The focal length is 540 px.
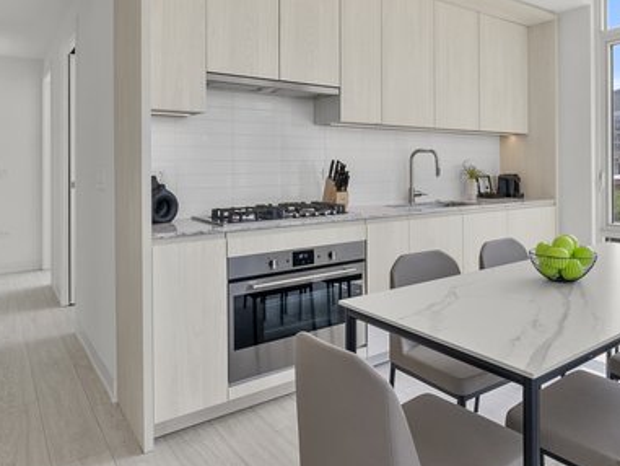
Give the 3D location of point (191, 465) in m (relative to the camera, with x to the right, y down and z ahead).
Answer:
(-0.43, 0.94, 2.59)

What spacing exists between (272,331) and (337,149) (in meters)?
1.35

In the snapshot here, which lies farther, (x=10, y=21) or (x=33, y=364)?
(x=10, y=21)

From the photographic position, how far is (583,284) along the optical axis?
6.03ft

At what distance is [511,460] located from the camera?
1373 mm

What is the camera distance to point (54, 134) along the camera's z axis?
6065mm

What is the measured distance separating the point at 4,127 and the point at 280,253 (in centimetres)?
536

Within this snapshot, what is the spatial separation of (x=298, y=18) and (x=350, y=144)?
100 cm

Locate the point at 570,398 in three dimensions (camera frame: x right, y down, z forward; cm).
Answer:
(83, 53, 164)

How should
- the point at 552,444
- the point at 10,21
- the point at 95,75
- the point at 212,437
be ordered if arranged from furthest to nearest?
the point at 10,21
the point at 95,75
the point at 212,437
the point at 552,444

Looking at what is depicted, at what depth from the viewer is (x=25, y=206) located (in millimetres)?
7271

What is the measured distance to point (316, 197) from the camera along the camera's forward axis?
3716mm

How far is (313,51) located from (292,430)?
1994 mm

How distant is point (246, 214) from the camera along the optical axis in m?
3.08

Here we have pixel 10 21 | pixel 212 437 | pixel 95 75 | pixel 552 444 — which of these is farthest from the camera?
pixel 10 21

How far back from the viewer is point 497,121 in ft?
13.2

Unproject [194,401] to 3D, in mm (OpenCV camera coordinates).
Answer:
(-475, 756, 2854)

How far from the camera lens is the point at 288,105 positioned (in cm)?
355

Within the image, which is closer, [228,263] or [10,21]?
[228,263]

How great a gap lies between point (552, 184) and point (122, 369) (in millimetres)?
3147

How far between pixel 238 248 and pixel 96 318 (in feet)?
4.48

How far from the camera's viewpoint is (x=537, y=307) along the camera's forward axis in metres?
1.60

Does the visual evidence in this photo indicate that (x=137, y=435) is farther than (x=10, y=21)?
No
